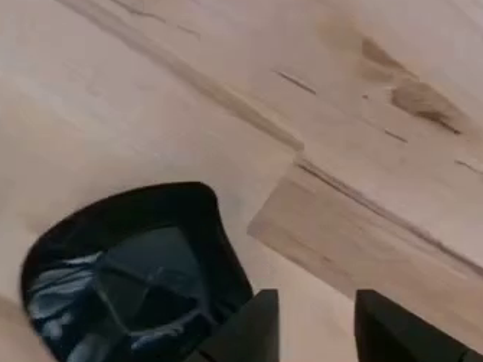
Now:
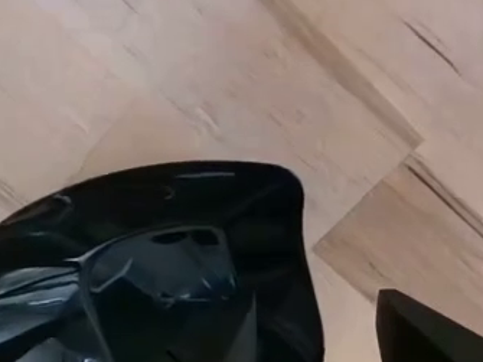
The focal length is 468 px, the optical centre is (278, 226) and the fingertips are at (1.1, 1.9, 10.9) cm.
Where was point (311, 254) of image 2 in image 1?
[245, 237]
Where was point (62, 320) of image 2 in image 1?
[82, 301]
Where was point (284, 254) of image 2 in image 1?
[216, 240]
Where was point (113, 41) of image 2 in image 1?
[85, 114]
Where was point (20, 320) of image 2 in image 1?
[56, 303]
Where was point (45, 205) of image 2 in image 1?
[61, 227]
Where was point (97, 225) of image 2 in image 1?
[94, 236]
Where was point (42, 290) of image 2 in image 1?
[67, 283]
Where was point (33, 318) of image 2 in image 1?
[63, 301]
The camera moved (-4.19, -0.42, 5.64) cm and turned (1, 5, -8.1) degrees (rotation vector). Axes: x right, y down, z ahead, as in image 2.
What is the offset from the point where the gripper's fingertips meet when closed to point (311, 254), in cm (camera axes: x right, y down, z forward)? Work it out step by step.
In image 1: (245, 237)
Lens distortion: small
Corrected for the turn = (245, 237) rotated by (-1, -5, 8.1) degrees = (202, 238)
Disparity in x = 202 - 311 = -109 px
Pixels from centre = 202 - 278 = -76 px
Depth = (focal length * move right - pixels from centre * move ahead) / disparity = (468 * (-4.19) - (-76) * 5.64) / (-109) = (-1960.92 - (-428.64)) / (-109) = -1532.28 / (-109) = 14.1 cm
Right of the camera = (x - centre x) * depth / focal length = (311 - 278) * 14.1 / 468 = 1.0 cm
Down from the camera = (y - centre y) * depth / focal length = (254 - 226) * 14.1 / 468 = 0.8 cm
From the fingertips = (right, down, depth) - fingertips = (1.0, 0.8, 14.1) - (1.1, 1.9, 10.9) = (-0.1, -1.1, 3.2) cm
Between the fingers? no
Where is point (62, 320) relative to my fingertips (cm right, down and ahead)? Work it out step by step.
In image 1: (82, 301)
Lens distortion: small
Corrected for the turn = (82, 301) rotated by (-1, -5, 8.1) degrees = (22, 280)
Disparity in x = 22 - 62 = -40 px
Pixels from centre = 22 - 278 = -256 px
Depth = (focal length * move right - pixels from centre * move ahead) / disparity = (468 * (-4.19) - (-256) * 5.64) / (-40) = (-1960.92 - (-1443.84)) / (-40) = -517.08 / (-40) = 12.9 cm
Right of the camera = (x - centre x) * depth / focal length = (62 - 278) * 12.9 / 468 = -6.0 cm
Down from the camera = (y - centre y) * depth / focal length = (320 - 226) * 12.9 / 468 = 2.6 cm
From the fingertips = (right, down, depth) - fingertips = (-6.0, 2.6, 12.9) - (1.1, 1.9, 10.9) = (-7.1, 0.7, 2.0) cm
Between the fingers? no
